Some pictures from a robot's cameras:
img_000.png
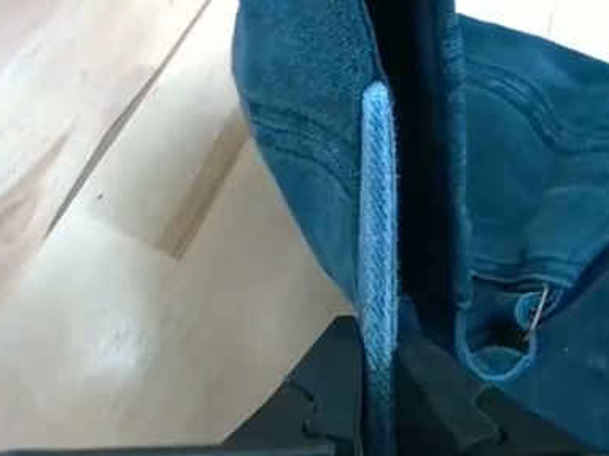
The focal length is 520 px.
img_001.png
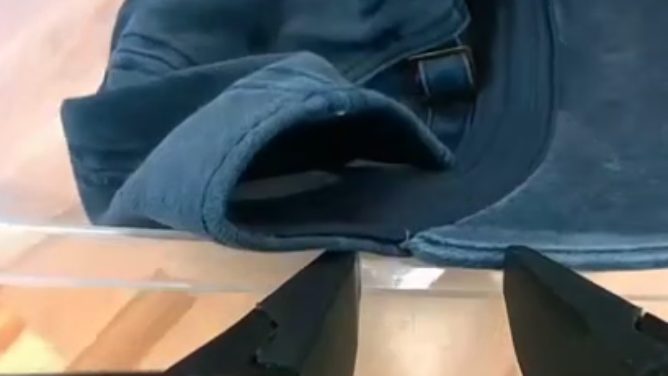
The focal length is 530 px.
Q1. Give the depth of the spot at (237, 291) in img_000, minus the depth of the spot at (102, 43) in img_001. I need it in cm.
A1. -6.8cm

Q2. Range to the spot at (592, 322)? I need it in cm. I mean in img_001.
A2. ~6.9cm

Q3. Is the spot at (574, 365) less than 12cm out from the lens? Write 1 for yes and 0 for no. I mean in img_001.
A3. 1

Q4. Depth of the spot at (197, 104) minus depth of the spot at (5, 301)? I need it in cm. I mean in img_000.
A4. ~5.0cm

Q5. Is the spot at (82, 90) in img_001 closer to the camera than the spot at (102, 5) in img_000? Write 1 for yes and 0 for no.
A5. 0

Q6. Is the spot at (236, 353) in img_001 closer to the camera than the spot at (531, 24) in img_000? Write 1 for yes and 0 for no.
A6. 1

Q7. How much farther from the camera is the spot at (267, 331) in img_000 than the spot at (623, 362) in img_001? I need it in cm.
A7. 14.4cm

